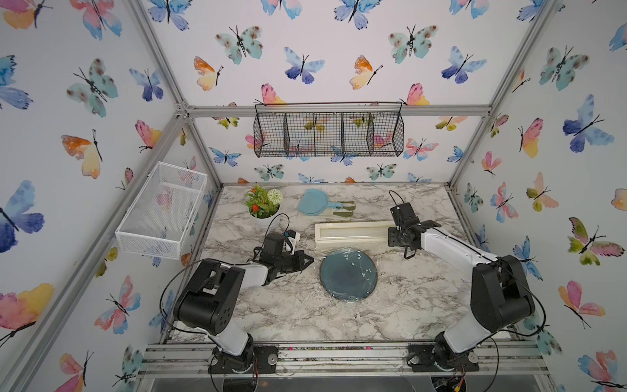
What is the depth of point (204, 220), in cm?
114.9
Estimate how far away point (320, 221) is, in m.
1.09
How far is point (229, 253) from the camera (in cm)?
98.9
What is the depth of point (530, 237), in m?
0.81
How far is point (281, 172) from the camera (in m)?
1.22
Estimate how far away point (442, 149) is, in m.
1.12
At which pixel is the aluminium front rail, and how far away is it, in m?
(526, 359), 0.762 m
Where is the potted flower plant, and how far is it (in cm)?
(264, 206), 90.4 cm
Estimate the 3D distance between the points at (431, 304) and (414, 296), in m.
0.06
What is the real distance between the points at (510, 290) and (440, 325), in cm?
40.1
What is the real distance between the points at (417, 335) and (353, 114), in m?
0.81
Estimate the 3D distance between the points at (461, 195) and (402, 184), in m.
0.29
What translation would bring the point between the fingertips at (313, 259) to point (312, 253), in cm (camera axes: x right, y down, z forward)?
-0.8, -1.0, 6.6
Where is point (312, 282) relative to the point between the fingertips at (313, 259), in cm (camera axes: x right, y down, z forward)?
-0.4, 8.3, -1.1
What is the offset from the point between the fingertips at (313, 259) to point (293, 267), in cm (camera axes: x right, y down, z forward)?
-6.4, 0.6, -9.1
